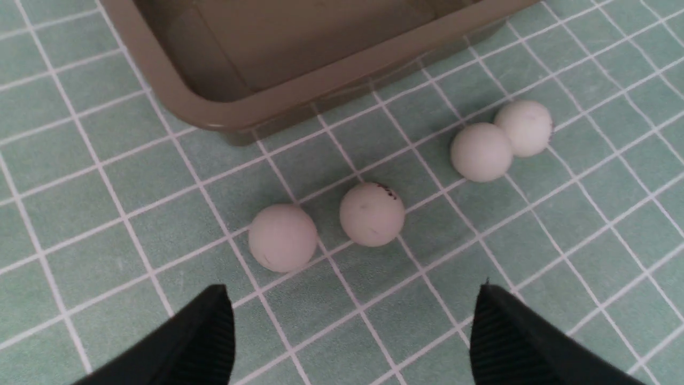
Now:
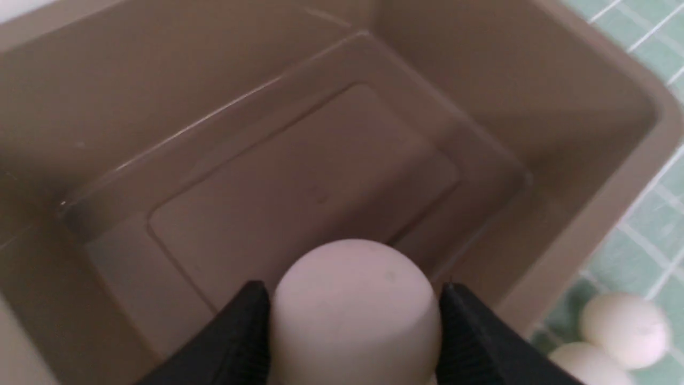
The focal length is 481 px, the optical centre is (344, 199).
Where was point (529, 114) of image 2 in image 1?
out of view
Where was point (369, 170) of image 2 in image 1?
out of view
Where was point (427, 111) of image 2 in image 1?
out of view
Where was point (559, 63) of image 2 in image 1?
out of view
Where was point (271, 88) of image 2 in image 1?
out of view
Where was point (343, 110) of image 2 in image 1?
out of view
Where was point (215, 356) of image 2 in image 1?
on the gripper
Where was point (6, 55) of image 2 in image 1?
out of view
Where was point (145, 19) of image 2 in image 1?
out of view
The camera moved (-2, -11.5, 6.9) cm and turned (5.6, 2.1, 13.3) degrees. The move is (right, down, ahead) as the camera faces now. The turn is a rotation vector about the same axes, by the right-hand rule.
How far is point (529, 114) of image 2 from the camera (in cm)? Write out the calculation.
In image 1: out of view, so can't triangulate
Estimated depth ≈ 30.7 cm
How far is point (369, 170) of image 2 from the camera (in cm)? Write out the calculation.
In image 1: out of view, so can't triangulate
Estimated depth ≈ 30.2 cm
